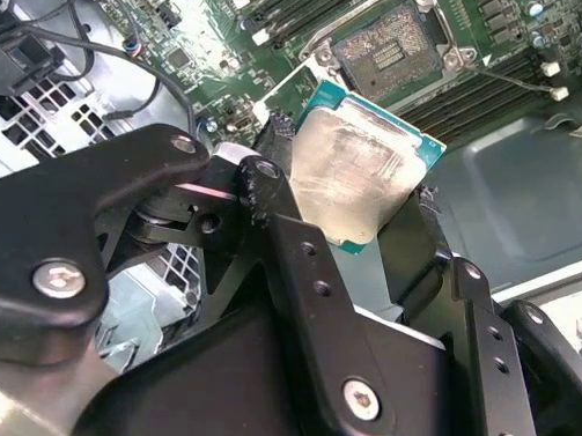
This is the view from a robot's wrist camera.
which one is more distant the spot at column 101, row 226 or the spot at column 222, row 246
The spot at column 222, row 246.
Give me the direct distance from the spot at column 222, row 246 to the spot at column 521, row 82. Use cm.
~27 cm.
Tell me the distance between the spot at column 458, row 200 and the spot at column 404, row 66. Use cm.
~10 cm.
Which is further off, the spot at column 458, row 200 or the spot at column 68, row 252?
The spot at column 458, row 200.
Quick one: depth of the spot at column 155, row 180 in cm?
~9 cm.
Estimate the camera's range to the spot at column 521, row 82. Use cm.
~30 cm.
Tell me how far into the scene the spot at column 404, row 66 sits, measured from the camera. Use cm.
~30 cm.
